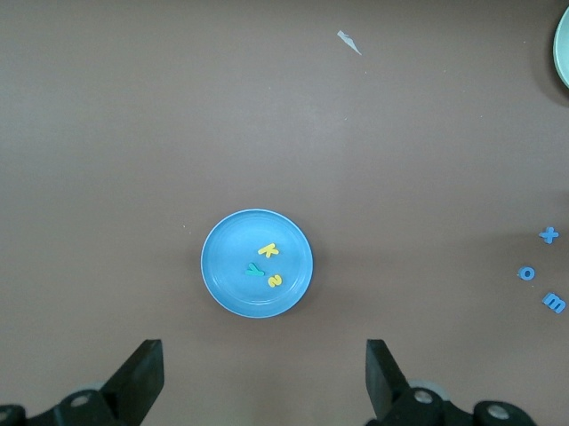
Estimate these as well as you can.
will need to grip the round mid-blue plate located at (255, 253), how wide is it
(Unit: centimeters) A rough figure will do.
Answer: About 20cm
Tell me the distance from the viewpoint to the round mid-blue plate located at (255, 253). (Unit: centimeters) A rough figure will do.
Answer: About 62cm
